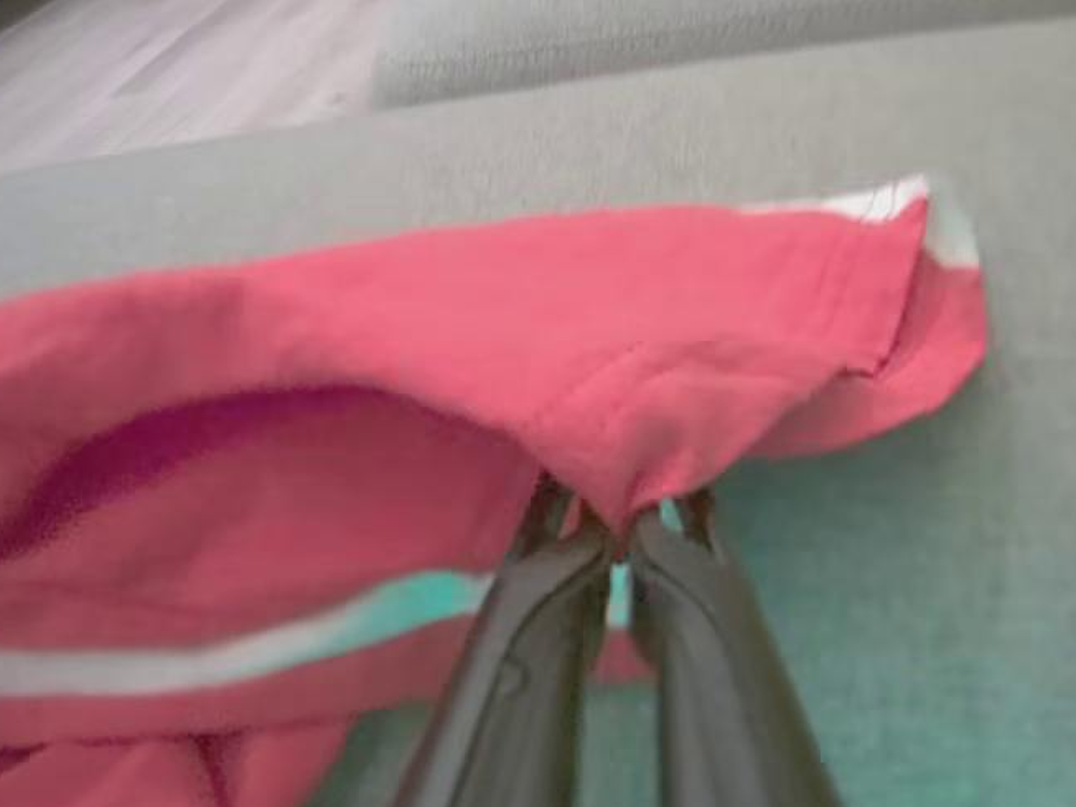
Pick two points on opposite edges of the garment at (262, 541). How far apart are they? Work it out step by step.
Actual size ≈ 9.1 cm
Opposite edges: (220, 267), (302, 796)
Apparent size = √((302 - 220)² + (796 - 267)²) = 535 px
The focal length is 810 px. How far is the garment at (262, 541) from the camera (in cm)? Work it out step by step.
Distance from the camera = focal length · actual size / apparent size = 810 · 9.1 / 535 = 13.8 cm
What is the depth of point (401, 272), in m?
0.166
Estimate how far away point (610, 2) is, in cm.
49.0
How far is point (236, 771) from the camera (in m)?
0.123
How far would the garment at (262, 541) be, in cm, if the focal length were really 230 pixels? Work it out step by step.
Distance from the camera = focal length · actual size / apparent size = 230 · 9.1 / 535 = 3.9 cm
